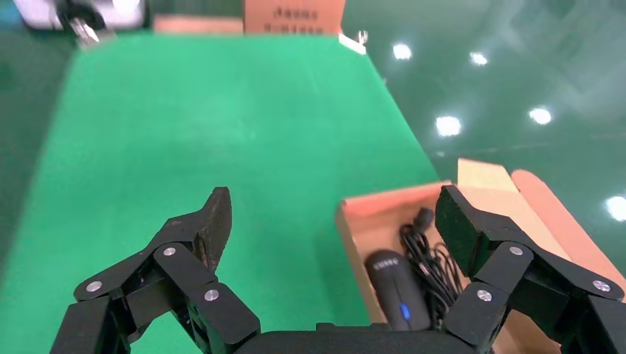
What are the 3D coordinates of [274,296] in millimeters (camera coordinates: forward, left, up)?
(359, 45, -129)

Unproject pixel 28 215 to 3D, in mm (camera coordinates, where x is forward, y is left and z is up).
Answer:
(363, 327, -40)

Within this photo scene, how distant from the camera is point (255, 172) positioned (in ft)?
1.485

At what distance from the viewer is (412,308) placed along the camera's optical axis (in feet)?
1.179

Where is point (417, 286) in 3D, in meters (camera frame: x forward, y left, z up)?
(0.380, -0.121, -0.126)

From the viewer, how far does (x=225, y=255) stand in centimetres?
37.6

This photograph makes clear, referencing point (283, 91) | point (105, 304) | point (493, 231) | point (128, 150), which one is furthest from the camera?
point (283, 91)

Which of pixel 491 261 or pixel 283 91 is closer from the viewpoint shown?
pixel 491 261

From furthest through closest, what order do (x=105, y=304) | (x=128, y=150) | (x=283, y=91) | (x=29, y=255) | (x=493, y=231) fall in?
(x=283, y=91) > (x=128, y=150) > (x=29, y=255) > (x=493, y=231) > (x=105, y=304)

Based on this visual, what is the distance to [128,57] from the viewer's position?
547 millimetres

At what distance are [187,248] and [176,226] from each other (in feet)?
0.039

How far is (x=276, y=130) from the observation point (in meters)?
0.507

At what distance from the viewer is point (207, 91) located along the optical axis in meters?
0.532

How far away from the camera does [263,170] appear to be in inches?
18.01

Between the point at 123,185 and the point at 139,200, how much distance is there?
32 millimetres

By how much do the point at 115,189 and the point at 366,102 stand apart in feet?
1.383

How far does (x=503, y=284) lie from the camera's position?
8.4 centimetres

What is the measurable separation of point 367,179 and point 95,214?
355 millimetres

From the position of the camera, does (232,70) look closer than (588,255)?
No

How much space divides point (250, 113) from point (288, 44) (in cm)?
22.1

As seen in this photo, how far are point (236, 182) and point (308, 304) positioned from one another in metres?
0.185

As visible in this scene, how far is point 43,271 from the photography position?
33.3 cm

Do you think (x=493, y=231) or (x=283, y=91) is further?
(x=283, y=91)
